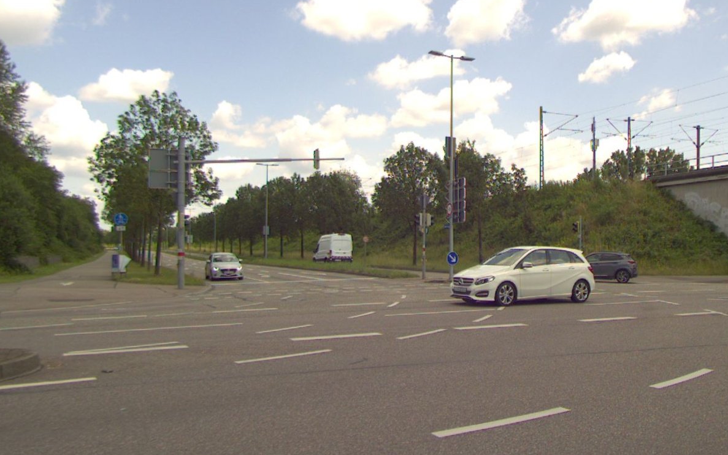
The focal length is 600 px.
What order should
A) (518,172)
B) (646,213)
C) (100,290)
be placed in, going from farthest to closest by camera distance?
(518,172), (646,213), (100,290)

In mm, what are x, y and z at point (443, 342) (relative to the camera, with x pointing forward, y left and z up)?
(8647, -1159, -1598)

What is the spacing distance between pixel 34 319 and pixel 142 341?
505cm

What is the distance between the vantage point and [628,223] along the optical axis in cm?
4056

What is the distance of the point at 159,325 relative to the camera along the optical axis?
440 inches

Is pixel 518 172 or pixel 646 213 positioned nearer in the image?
pixel 646 213

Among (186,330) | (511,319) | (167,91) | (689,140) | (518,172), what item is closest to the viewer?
(186,330)

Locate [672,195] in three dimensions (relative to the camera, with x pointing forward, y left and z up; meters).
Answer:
(43.86, -23.44, 2.34)

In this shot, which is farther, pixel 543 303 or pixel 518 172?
pixel 518 172

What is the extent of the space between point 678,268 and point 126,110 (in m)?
32.6

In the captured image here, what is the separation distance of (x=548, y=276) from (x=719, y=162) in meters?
31.3

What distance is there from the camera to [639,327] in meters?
10.2

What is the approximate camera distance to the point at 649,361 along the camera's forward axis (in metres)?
7.23

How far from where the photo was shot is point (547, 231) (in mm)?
45041

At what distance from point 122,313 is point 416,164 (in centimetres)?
3866

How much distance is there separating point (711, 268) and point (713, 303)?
910 inches

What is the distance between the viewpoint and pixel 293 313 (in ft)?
43.9

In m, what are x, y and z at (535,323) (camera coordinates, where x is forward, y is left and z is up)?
(10.77, -3.15, -1.69)

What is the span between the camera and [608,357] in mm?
7516

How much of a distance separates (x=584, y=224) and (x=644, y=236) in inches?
240

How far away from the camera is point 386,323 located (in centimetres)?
1079

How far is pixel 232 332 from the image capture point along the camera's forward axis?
9966 mm

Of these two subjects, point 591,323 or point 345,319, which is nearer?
point 591,323
